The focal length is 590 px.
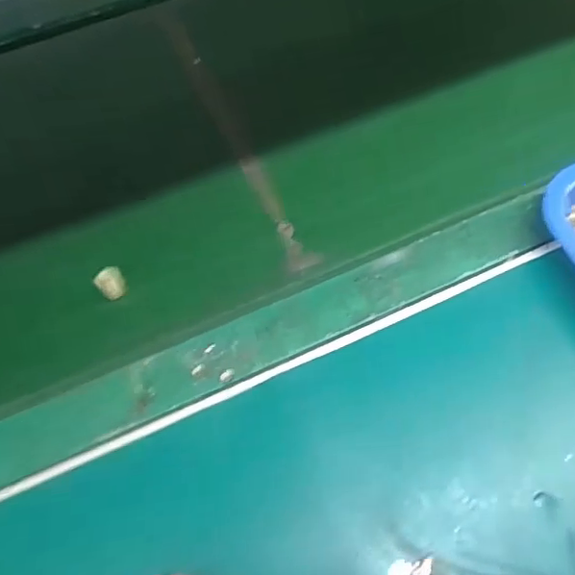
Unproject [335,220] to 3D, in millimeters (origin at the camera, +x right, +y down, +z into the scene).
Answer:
(67, -83, 786)

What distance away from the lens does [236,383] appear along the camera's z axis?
45.7cm

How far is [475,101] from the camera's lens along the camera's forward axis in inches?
32.72

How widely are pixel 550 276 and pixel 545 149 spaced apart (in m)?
0.413

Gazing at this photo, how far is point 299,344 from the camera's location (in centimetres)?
47.1

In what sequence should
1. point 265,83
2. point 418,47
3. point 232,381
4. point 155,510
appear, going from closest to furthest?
1. point 155,510
2. point 232,381
3. point 265,83
4. point 418,47

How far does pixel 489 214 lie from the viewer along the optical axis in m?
0.495

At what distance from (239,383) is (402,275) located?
0.530 feet

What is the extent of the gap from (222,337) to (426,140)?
49.4 cm

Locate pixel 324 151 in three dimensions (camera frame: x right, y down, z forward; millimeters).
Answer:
(53, -169, 782)

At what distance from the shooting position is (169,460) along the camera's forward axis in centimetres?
41.4

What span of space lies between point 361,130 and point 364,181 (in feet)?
0.212

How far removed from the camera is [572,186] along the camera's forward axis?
470 mm

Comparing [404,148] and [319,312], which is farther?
[404,148]

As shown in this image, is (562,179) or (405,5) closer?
(562,179)

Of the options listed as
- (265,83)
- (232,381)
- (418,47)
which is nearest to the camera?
(232,381)

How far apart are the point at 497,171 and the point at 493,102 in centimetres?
9.4

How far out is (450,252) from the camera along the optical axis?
0.488 m

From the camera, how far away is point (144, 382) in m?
0.447

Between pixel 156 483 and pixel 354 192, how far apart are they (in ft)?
1.659

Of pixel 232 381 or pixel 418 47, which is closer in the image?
pixel 232 381

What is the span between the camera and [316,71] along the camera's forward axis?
0.764 meters

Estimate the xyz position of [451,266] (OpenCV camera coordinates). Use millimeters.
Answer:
(139, -16, 483)
